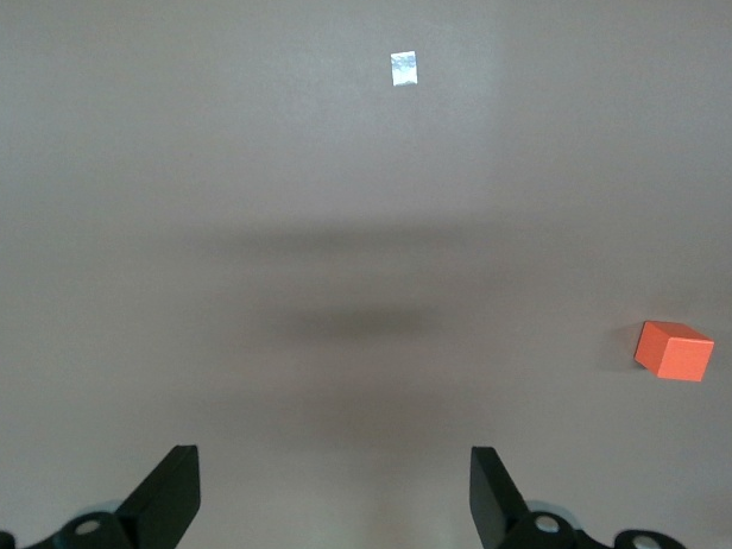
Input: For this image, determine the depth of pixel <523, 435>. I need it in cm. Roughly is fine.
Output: 57 cm
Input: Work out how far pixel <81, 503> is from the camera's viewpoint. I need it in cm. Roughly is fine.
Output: 60 cm
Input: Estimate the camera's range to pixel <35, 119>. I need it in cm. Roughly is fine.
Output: 47 cm
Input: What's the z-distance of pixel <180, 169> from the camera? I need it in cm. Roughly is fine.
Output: 49 cm
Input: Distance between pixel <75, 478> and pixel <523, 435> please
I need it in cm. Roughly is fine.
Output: 58 cm
